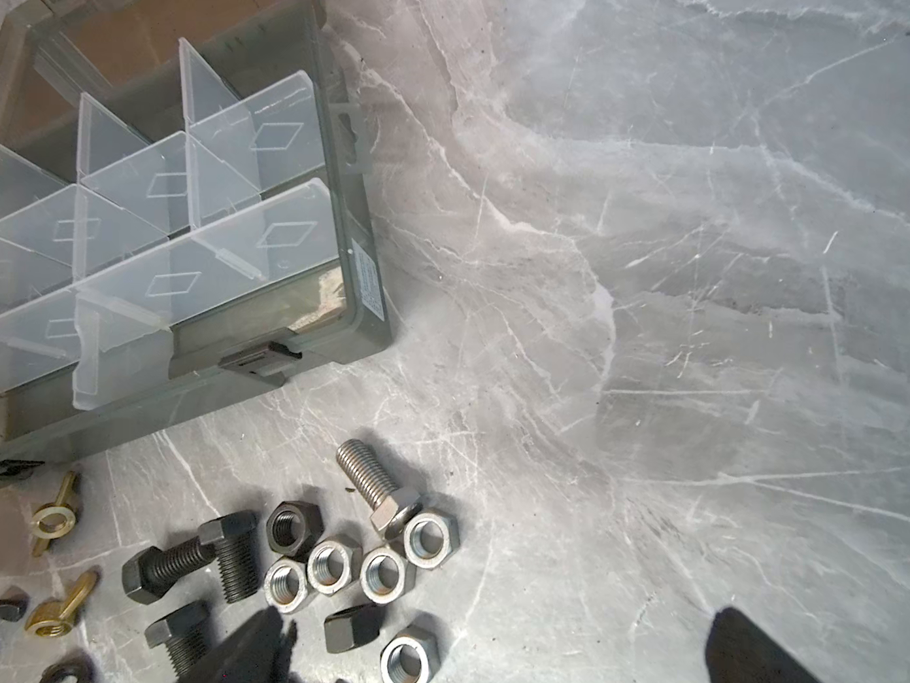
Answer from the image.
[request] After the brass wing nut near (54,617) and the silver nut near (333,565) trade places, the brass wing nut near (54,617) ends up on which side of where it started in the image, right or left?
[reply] Right
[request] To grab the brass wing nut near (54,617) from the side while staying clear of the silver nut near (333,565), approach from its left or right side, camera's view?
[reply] Left
